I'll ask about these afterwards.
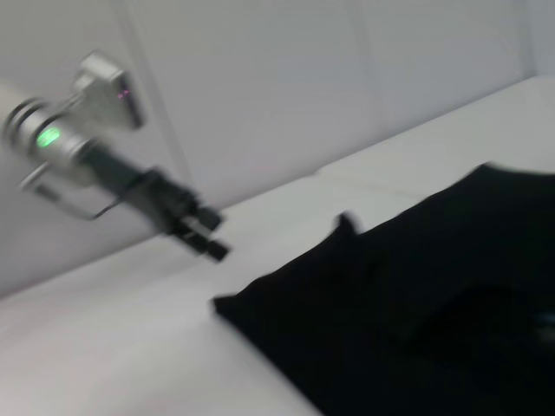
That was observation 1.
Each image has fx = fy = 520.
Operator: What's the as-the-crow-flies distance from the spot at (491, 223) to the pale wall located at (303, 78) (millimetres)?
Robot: approximately 459 millimetres
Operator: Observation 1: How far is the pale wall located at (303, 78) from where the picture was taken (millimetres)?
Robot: approximately 906 millimetres
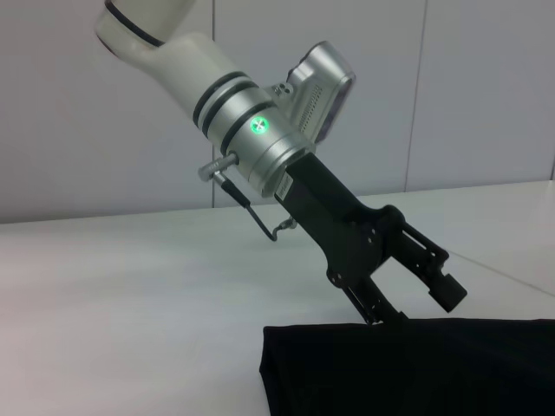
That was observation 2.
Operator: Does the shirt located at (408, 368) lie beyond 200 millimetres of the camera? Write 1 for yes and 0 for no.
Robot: 1
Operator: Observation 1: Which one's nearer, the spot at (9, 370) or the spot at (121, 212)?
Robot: the spot at (9, 370)
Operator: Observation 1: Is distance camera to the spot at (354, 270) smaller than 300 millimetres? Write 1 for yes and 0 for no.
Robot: 0
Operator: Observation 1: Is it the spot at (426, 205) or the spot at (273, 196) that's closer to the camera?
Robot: the spot at (426, 205)
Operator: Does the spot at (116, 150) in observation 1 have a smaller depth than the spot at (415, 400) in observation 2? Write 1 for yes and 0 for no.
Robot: 0
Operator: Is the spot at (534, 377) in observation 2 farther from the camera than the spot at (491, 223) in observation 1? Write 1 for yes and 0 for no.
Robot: 0
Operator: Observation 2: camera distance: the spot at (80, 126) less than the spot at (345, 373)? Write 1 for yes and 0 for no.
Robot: 0
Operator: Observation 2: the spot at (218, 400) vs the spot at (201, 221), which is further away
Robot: the spot at (201, 221)
